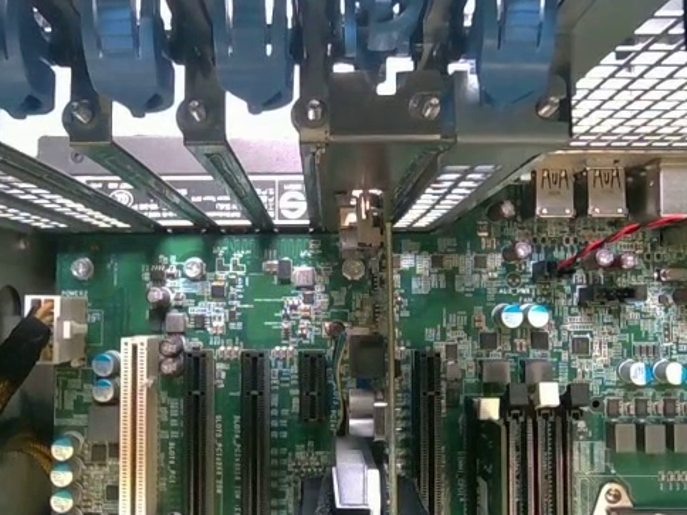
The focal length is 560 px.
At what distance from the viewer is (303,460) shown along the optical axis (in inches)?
7.87

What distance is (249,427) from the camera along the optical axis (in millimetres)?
198

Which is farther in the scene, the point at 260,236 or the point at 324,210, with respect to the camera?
the point at 260,236

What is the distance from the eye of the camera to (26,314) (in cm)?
17.6

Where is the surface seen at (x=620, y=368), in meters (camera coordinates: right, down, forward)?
(0.101, 0.040, 0.206)

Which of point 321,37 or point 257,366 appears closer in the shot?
point 321,37

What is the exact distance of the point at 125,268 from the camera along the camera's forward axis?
8.03 inches

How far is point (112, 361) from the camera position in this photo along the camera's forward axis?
0.637ft

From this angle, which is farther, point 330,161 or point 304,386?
point 304,386

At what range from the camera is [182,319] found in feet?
0.662

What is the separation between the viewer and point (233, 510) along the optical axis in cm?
19.6

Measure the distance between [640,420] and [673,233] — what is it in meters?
0.069

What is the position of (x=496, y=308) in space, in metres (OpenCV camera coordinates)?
(0.056, 0.019, 0.207)

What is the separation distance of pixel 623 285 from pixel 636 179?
0.040 metres

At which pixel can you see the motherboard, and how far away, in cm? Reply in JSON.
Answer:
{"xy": [246, 292], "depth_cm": 20.5}

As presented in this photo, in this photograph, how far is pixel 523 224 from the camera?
210mm

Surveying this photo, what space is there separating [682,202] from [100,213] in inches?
7.25

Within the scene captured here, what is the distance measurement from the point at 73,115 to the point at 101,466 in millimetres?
147
